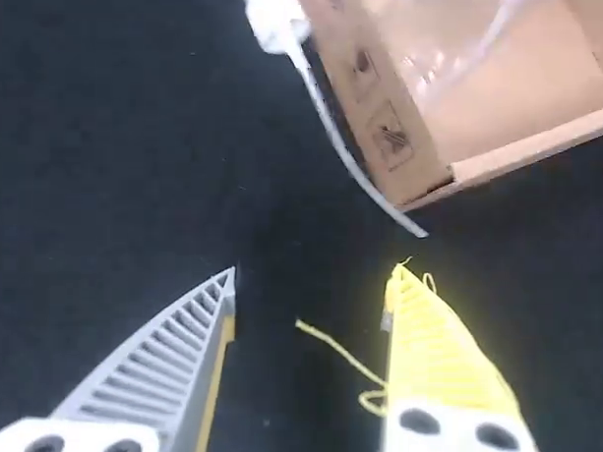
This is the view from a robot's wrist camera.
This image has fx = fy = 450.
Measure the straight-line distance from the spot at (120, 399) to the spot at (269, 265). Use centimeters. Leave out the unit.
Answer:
10.8
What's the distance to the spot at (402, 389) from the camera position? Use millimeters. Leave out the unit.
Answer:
89
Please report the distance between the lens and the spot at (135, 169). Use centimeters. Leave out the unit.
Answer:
18.6
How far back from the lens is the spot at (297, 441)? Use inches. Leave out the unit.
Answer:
6.8
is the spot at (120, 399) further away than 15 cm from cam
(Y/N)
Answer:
N
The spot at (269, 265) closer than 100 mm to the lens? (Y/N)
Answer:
N
